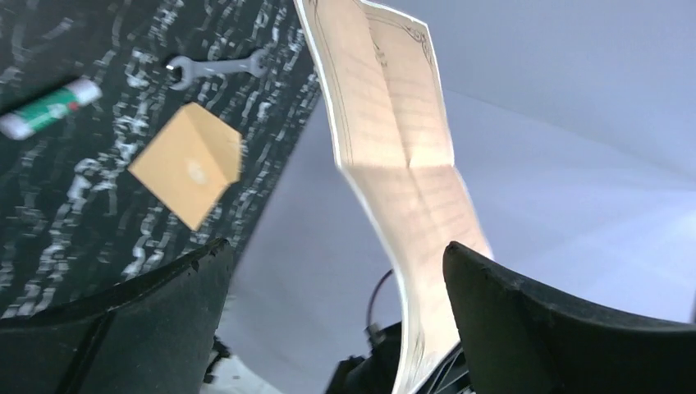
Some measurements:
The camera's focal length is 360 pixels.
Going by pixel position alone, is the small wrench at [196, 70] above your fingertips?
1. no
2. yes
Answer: 2
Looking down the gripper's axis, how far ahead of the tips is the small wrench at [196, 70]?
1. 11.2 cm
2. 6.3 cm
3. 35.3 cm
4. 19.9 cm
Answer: 3
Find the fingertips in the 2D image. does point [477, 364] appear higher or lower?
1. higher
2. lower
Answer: 2
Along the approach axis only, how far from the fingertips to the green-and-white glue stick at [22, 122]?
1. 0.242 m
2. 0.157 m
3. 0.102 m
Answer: 2
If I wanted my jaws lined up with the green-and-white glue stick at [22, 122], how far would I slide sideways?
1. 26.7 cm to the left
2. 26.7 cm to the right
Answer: 1
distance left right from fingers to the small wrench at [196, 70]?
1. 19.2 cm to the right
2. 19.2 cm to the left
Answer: 2
